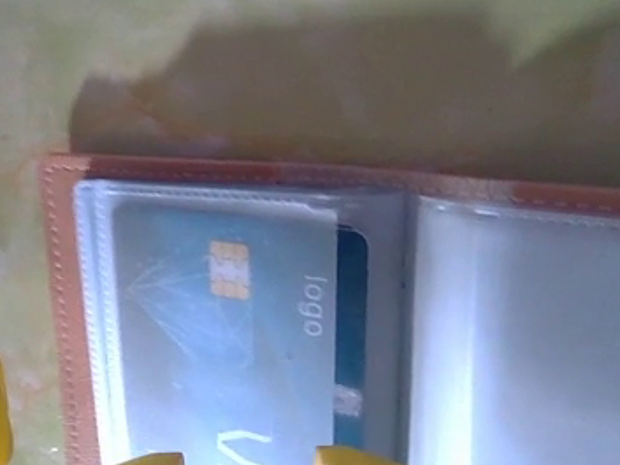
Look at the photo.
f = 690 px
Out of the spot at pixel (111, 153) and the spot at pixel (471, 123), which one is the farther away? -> the spot at pixel (111, 153)
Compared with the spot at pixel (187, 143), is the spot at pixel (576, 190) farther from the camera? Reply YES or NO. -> NO
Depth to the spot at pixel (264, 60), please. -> about 129 mm
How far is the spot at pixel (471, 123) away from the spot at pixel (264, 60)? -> about 40 mm
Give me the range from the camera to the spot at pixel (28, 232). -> about 163 mm
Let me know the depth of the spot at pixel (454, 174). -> about 121 mm
